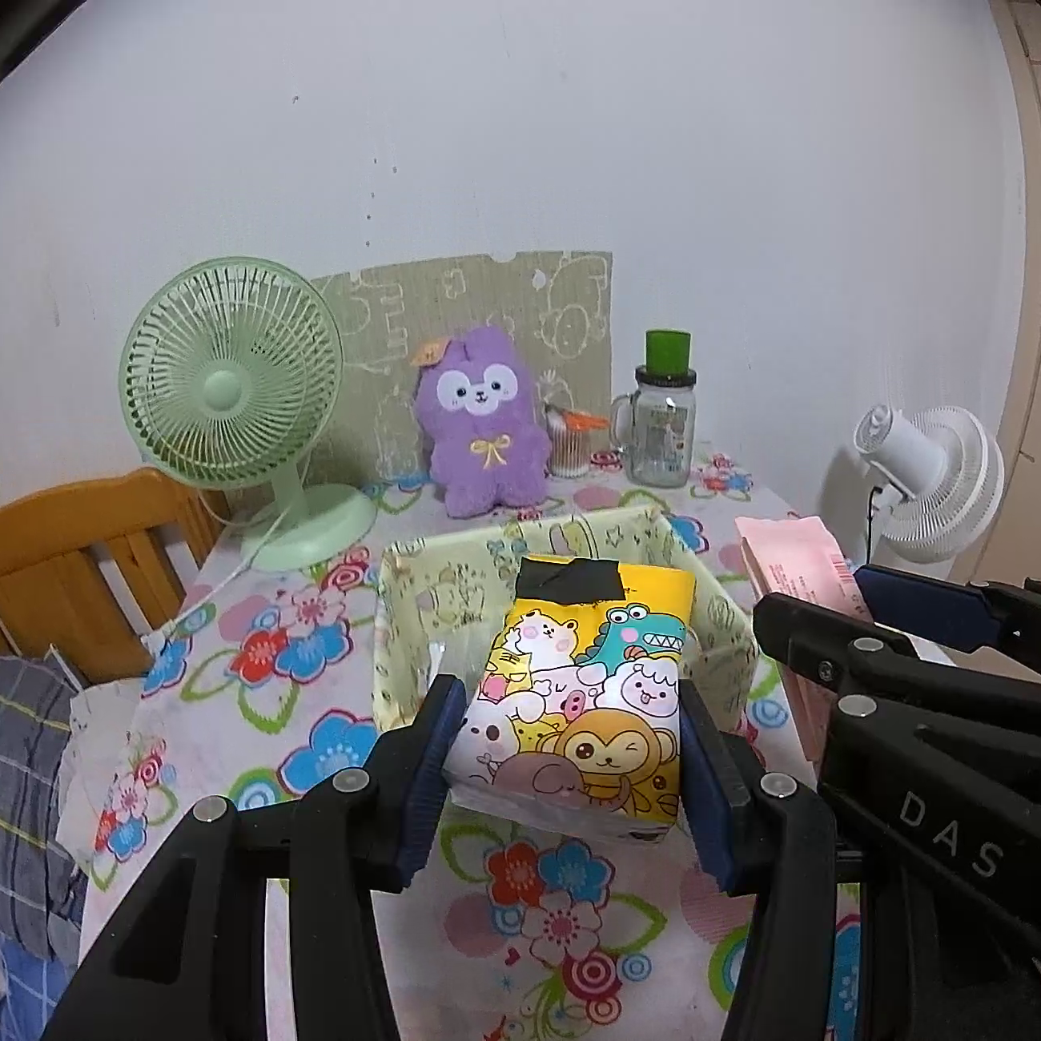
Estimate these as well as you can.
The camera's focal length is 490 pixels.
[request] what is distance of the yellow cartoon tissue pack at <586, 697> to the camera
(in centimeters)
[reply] 10.6 cm
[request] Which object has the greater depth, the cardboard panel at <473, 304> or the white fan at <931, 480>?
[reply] The white fan
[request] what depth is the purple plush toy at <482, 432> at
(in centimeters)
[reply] 51.5 cm
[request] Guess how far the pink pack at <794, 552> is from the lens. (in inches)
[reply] 6.0 in
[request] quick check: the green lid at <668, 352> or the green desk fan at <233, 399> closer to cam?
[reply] The green desk fan
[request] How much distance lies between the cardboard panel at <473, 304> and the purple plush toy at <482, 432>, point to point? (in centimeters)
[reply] 18.2 cm
